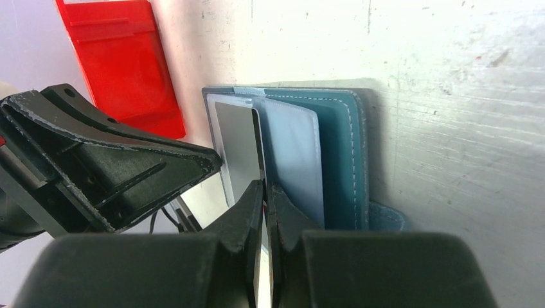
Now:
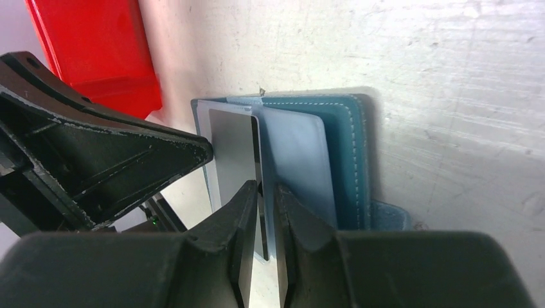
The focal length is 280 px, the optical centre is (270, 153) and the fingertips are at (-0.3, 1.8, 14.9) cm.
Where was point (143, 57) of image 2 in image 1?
[168, 93]
